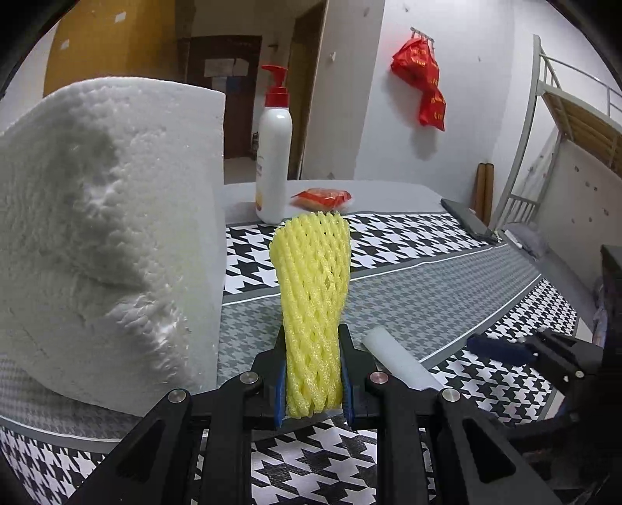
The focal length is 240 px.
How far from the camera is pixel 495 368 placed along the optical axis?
16.2 centimetres

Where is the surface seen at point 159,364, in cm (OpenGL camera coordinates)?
(-5.2, -3.2, -6.4)

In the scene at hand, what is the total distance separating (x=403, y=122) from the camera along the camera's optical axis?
1182mm

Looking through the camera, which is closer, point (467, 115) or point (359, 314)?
point (359, 314)

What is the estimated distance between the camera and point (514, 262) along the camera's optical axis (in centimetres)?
33.4

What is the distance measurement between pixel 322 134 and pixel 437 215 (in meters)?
1.478

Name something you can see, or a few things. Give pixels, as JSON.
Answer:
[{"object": "big white foam block", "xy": [101, 233]}, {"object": "yellow foam net", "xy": [313, 295]}]

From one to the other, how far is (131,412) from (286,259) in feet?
0.434

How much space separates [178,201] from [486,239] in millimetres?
483

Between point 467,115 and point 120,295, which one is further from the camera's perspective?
point 467,115

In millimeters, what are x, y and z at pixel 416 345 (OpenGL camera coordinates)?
(87, -63, -180)

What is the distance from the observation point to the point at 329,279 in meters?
0.117

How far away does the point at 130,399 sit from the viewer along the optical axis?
0.261ft

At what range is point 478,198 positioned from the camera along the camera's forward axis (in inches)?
70.69

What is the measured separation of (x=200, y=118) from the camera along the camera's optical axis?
8.9 centimetres

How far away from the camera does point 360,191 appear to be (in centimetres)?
44.4

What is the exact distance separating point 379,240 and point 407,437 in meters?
0.276

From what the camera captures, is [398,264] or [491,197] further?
[491,197]
